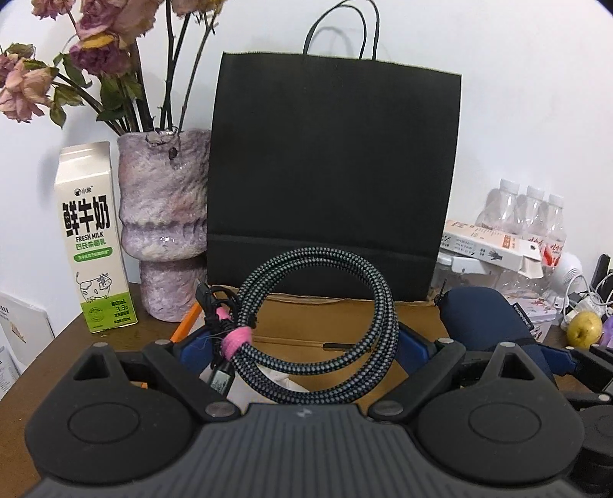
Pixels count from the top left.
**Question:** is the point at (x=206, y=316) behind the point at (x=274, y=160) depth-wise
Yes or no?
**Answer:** No.

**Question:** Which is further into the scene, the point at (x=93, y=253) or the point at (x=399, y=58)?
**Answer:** The point at (x=399, y=58), I'd say.

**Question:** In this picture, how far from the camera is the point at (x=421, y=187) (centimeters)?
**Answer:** Roughly 26.6 centimetres.

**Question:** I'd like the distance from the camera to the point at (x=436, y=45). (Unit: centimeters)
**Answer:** Depth: 30.0 centimetres.

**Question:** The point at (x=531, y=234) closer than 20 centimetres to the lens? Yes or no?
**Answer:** No.

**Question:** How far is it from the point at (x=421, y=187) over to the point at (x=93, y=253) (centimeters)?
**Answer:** Close to 37.0 centimetres.

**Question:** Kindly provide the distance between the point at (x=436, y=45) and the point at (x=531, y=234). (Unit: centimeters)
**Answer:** 32.4 centimetres or so.

